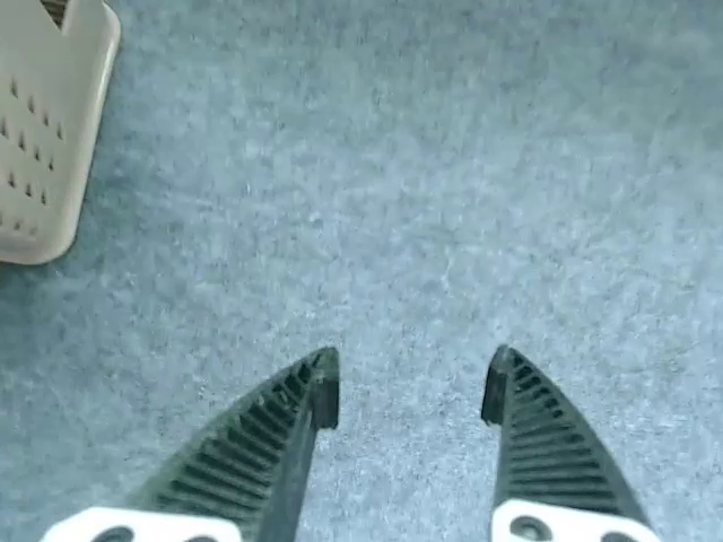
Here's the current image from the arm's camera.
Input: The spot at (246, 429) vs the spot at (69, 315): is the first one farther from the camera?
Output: Nope.
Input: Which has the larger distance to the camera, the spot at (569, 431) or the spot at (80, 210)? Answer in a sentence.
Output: It would be the spot at (80, 210).
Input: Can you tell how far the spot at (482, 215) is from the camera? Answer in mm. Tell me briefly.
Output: About 292 mm from the camera.
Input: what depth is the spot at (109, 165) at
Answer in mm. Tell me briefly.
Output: Roughly 269 mm from the viewpoint.
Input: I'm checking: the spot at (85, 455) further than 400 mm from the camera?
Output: Nope.
